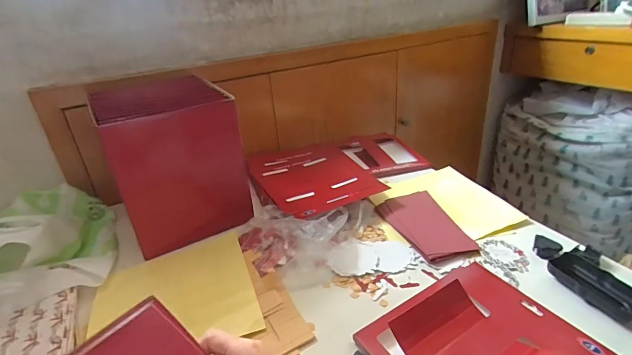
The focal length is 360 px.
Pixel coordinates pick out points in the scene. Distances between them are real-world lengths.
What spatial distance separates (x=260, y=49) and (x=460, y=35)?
73.3 cm

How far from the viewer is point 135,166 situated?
56.3cm

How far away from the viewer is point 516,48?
1.222m

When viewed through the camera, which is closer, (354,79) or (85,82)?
(85,82)

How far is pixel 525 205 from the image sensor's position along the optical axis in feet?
4.333

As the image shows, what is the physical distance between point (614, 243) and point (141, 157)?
4.689ft

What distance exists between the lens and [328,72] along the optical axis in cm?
96.9

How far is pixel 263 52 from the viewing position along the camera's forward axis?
0.820 m

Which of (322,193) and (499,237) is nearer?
(499,237)

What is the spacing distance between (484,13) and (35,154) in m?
1.284

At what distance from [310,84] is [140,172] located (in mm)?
523

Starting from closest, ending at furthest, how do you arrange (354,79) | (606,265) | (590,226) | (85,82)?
1. (606,265)
2. (85,82)
3. (354,79)
4. (590,226)

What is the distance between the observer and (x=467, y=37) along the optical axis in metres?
1.198

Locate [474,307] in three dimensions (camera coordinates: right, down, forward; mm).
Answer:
(206, 169, 465)

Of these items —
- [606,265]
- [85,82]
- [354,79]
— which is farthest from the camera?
[354,79]

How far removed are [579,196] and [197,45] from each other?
1.268m

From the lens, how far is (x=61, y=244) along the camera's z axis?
57.9cm

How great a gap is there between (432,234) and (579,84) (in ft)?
3.068

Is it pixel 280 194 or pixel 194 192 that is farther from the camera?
pixel 280 194

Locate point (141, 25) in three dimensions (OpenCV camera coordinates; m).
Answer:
(-0.352, -0.308, 0.725)

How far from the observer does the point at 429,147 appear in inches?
52.21

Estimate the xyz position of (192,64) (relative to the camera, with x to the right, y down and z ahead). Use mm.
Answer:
(-270, -247, 784)

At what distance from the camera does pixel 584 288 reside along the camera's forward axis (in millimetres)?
468
